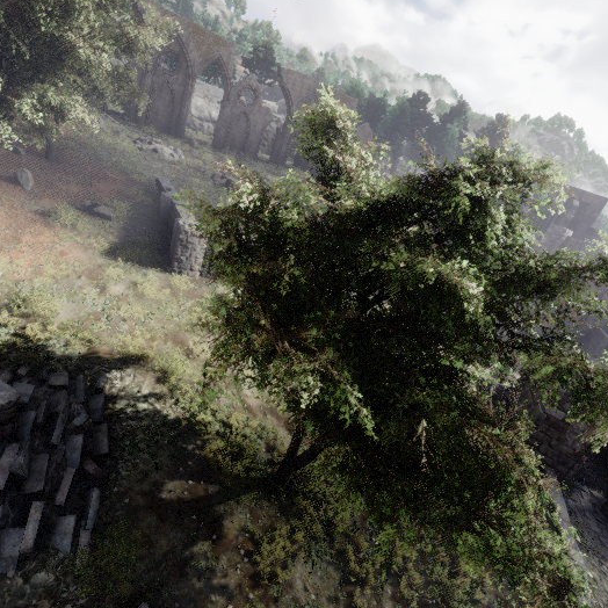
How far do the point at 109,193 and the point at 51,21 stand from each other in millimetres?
10035

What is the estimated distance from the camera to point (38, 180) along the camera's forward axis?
18425 millimetres

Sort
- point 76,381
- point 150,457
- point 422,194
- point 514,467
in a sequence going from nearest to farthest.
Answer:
point 514,467, point 422,194, point 150,457, point 76,381

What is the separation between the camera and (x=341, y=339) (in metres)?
5.83

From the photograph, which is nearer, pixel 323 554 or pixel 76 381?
pixel 323 554

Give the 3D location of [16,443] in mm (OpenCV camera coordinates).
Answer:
(-6168, 2989, 7841)

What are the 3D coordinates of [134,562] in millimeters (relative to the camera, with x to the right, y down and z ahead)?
(-3508, 5301, 7596)

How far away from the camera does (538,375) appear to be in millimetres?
6317

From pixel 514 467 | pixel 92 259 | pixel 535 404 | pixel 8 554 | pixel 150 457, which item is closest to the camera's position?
pixel 514 467

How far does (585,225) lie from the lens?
45962mm

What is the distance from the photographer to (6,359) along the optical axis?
413 inches

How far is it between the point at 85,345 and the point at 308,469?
814 centimetres

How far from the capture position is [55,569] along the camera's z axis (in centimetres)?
721

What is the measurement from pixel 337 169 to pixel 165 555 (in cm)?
934

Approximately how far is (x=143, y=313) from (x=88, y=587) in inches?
359

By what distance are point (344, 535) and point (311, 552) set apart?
1202mm

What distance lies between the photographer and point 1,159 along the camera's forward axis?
18.4 m

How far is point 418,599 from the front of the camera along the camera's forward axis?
959cm

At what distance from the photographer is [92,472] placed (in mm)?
8448

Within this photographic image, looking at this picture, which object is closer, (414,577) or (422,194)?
(422,194)

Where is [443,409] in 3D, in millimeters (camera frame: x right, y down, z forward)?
(1915, 1439, 5166)

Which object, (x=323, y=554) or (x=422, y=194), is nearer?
(x=422, y=194)

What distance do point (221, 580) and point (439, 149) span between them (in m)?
77.8
